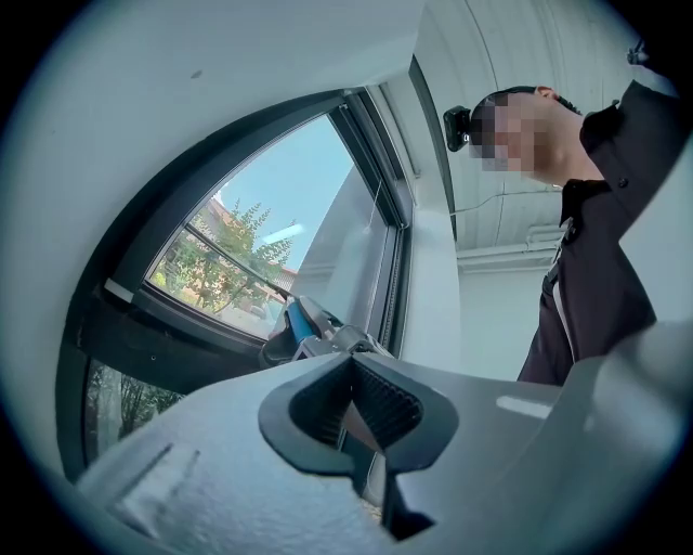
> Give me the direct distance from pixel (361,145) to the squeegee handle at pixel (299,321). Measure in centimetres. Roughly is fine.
65cm
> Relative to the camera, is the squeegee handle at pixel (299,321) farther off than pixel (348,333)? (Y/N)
Y
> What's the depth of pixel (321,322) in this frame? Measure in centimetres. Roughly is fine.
21cm
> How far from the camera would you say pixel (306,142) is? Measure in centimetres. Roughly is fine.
40cm
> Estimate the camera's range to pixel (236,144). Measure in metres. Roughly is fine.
0.16m
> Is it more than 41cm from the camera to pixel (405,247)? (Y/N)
Y
